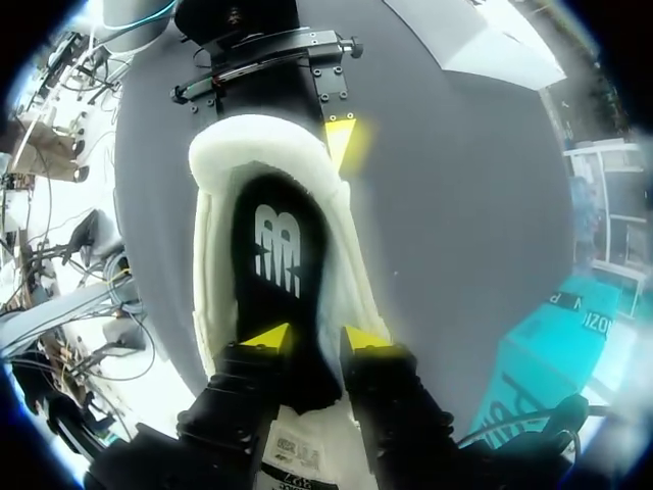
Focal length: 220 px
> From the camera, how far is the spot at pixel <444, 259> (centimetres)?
17.6 centimetres
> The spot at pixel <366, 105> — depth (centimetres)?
15.7 centimetres
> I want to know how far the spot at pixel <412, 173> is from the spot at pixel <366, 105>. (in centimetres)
7.3 centimetres
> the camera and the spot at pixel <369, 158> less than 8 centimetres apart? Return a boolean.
false
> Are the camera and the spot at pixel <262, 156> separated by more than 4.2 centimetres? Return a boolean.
true
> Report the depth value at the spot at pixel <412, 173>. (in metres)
0.166 metres
